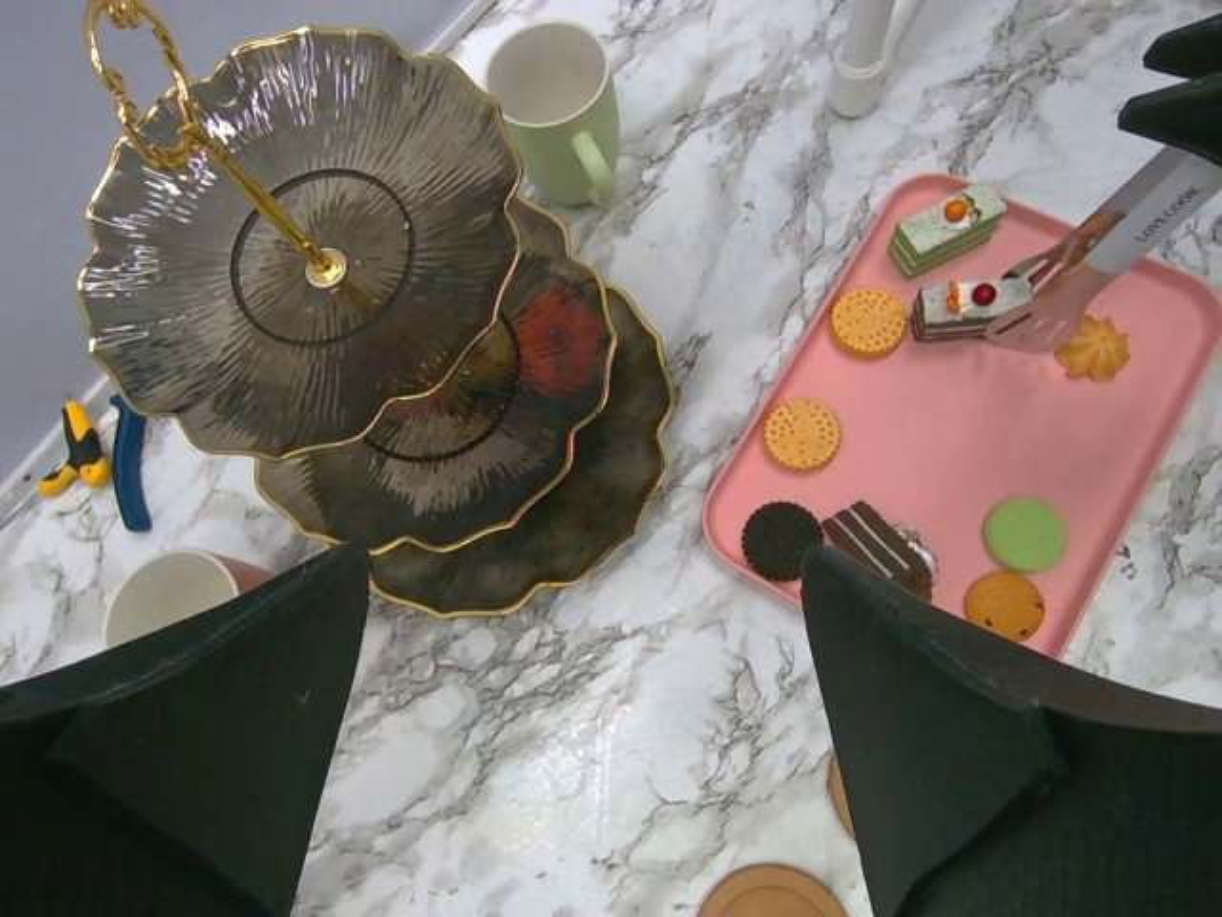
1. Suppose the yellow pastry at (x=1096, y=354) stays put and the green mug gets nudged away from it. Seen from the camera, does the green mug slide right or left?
Left.
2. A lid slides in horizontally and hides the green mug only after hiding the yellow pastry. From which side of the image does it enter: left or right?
Right.
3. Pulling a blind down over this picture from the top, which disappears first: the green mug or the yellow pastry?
The green mug.
